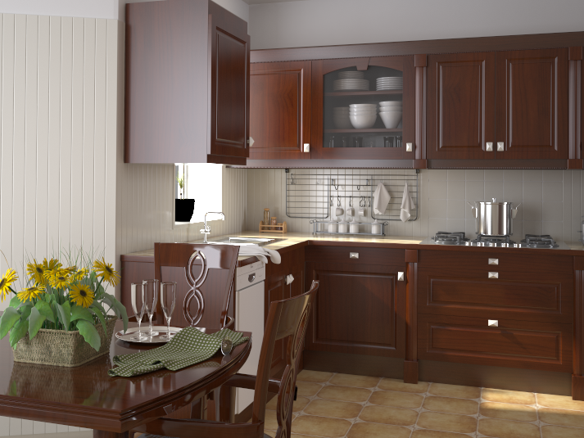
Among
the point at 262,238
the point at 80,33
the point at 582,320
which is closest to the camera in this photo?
the point at 80,33

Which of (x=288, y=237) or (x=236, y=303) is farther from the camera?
(x=288, y=237)

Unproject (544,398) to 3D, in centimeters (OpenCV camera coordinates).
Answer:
(137, 97, 412)

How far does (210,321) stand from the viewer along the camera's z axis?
3.36m

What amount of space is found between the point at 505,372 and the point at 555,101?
156 cm

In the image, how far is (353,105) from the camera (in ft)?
14.8

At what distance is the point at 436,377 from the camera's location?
4.36m

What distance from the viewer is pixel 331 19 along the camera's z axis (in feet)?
16.3

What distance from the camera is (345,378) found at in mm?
4405

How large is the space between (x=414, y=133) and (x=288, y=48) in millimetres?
974

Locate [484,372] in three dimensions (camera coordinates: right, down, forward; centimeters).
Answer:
(109, 87, 429)

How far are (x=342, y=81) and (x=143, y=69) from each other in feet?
4.99

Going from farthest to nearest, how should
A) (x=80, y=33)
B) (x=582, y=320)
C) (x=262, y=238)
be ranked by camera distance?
(x=262, y=238), (x=582, y=320), (x=80, y=33)

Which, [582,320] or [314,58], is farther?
[314,58]

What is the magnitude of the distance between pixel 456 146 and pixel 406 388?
143 cm

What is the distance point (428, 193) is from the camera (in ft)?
16.0

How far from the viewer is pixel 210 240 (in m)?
4.28

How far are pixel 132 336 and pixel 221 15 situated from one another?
6.64 ft

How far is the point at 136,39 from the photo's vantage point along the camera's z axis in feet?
11.2

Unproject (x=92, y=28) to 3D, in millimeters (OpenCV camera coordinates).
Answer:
(-945, -902, 3324)

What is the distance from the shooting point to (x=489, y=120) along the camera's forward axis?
14.1 ft

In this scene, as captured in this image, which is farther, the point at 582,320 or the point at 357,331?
the point at 357,331

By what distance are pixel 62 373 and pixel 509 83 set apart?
3401 mm
